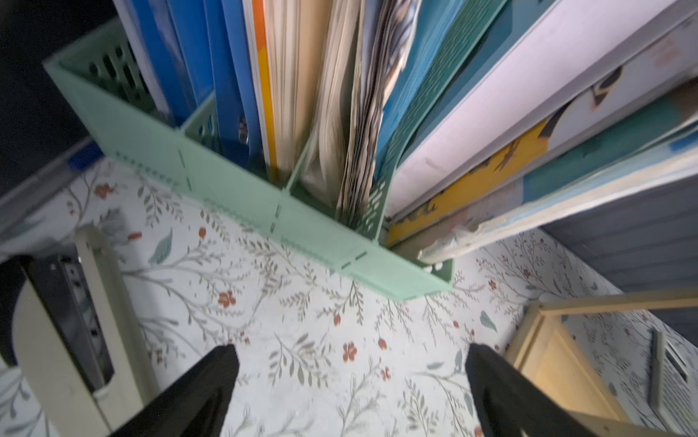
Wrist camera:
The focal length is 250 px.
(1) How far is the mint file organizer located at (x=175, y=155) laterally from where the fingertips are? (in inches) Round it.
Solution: Probably 5 in left.
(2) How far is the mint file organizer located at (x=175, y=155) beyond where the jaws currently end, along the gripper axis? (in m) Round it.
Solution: Around 0.12 m forward.
